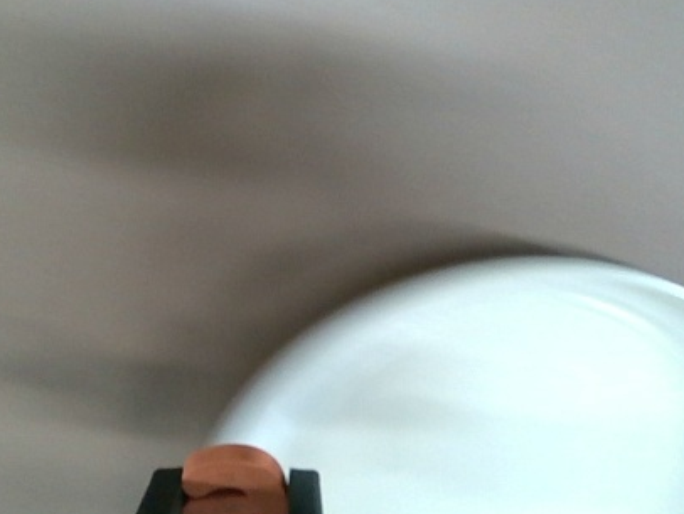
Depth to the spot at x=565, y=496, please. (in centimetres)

23 cm

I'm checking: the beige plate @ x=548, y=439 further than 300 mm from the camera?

no

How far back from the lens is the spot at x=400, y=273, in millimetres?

204 mm

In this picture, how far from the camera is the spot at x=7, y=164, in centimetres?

18 cm

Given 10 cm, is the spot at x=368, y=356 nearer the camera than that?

no

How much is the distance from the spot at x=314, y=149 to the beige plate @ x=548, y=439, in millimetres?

126 mm

